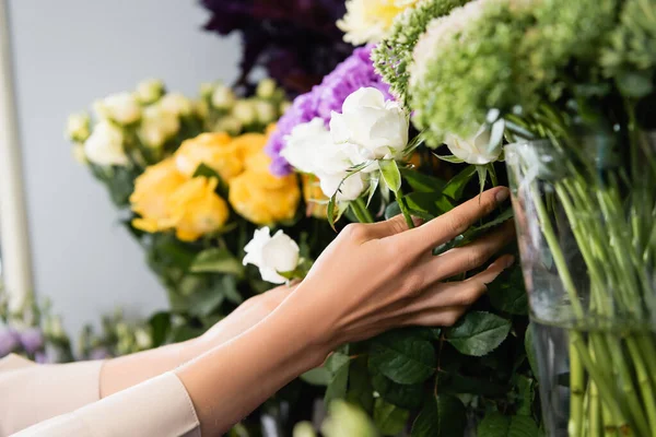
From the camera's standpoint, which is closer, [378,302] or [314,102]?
[378,302]

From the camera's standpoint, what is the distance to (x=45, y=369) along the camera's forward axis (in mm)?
685

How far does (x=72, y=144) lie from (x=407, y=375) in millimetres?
922

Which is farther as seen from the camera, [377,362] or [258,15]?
[258,15]

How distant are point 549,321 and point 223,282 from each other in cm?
54

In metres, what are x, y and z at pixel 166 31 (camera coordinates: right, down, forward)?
(-0.27, -0.31, 1.16)

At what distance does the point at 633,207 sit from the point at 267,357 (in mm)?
251

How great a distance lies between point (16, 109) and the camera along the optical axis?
4.08ft

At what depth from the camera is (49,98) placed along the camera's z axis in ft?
4.02

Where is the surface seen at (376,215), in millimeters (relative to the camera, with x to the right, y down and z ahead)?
(42, -2, 604)

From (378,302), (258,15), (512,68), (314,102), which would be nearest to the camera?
(512,68)

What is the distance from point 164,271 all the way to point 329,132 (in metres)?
0.52

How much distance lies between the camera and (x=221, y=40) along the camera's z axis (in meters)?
1.14

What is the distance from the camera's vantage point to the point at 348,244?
467mm

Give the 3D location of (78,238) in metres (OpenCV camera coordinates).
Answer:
(-0.44, 0.04, 1.24)

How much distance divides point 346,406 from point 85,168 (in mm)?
1118

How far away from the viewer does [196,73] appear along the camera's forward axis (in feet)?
3.79

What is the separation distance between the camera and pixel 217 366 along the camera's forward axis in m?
0.47

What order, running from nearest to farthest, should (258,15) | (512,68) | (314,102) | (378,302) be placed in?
(512,68) → (378,302) → (314,102) → (258,15)

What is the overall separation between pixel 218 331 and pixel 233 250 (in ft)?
0.82

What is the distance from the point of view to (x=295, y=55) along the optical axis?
0.91 metres

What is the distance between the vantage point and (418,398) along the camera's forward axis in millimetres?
530

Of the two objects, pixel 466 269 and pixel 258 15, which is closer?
pixel 466 269
